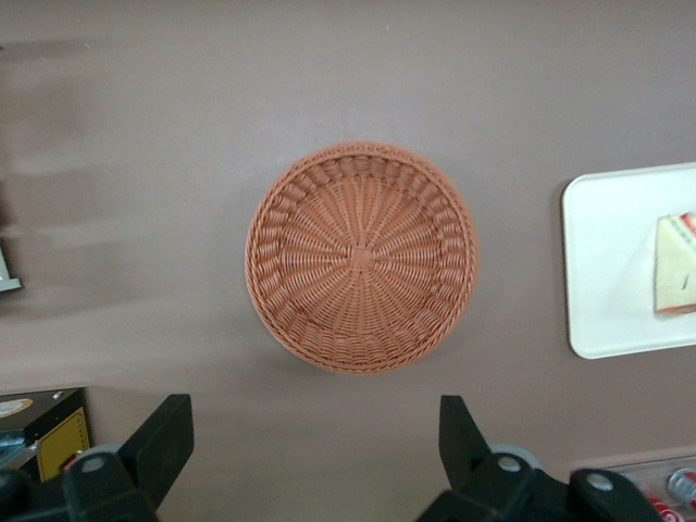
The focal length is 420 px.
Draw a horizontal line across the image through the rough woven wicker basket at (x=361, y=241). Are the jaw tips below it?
Yes.
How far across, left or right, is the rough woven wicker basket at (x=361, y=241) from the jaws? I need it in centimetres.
About 2.9 cm right, I think.
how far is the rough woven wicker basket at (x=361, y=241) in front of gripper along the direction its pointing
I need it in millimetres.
416 mm along the approach axis.
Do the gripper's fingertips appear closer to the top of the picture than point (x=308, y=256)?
No.
